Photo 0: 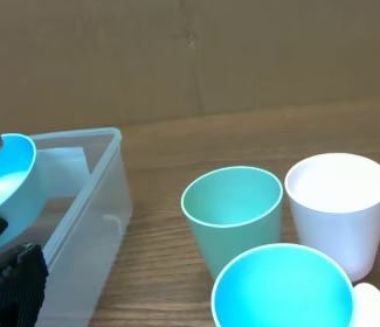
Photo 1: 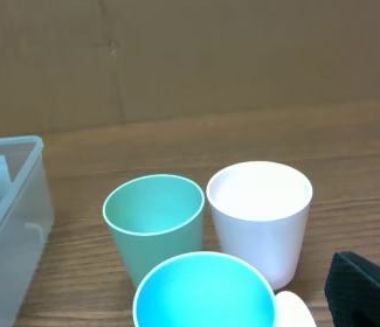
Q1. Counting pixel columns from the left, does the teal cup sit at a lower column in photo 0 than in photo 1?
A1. No

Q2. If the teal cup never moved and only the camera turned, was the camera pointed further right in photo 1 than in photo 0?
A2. Yes

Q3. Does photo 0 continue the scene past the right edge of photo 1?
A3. No

